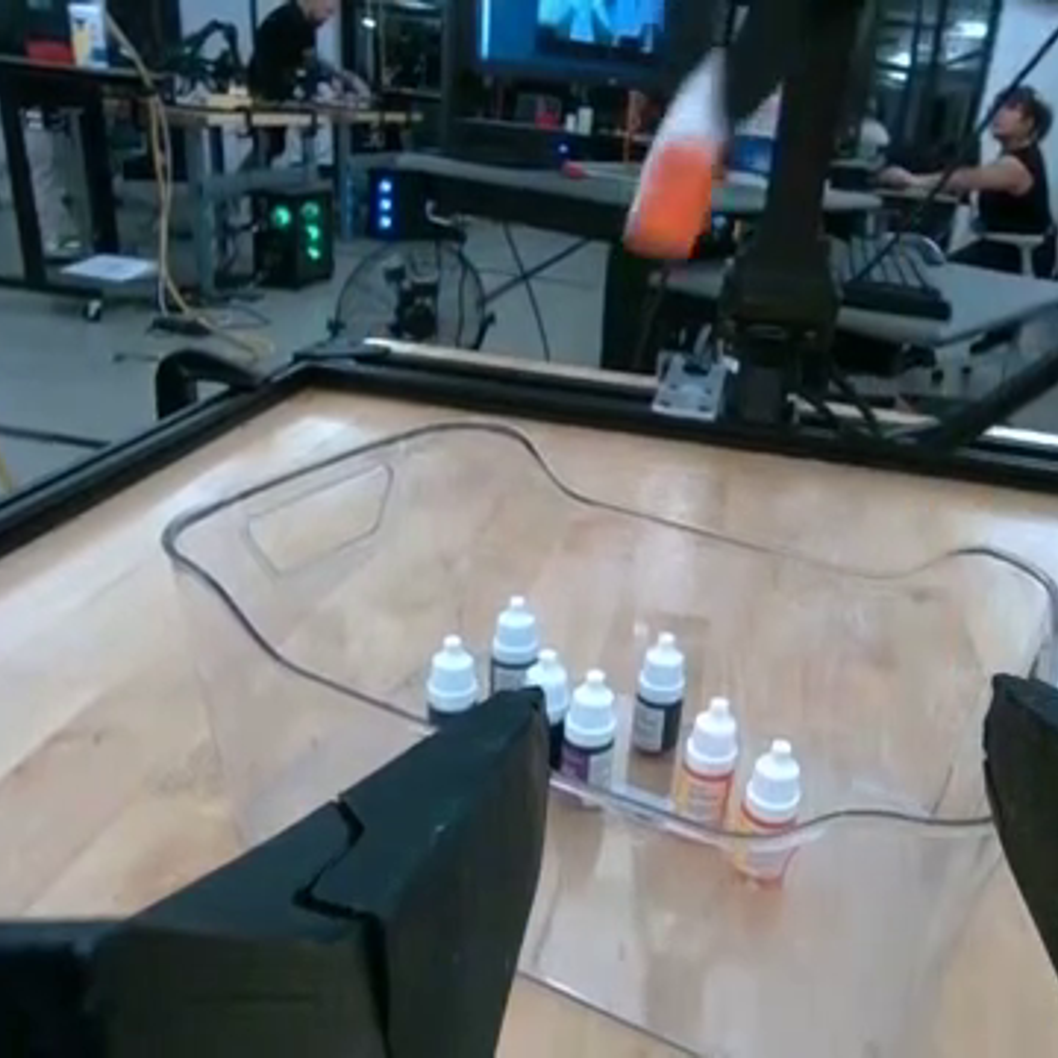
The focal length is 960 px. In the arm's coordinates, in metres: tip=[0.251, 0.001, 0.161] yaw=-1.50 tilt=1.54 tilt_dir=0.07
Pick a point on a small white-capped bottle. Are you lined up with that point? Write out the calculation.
Small white-capped bottle: pixel (518, 630)
Where the gripper would land, going straight down: below the image
Gap right in the image ≈ -0.058 m
Gap up in the image ≈ 0.250 m
Image right, in the arm's axes = (cos(yaw), sin(yaw)) = (cos(-1.50), sin(-1.50)) = (0.071, -0.997)
Image up, in the arm's axes = (-sin(yaw), cos(yaw)) = (0.997, 0.071)
Move = gap right × image right + gap up × image up = -0.058 × (0.071, -0.997) + 0.250 × (0.997, 0.071) = (0.245, 0.076) m
New position = tip + move = (0.251, 0.001) + (0.245, 0.076) = (0.496, 0.077) m
Distance to move = √(0.245² + 0.076²) = 0.257 m
Lined up (within 0.02 m)? 0.257 ≥ 0.02, so no
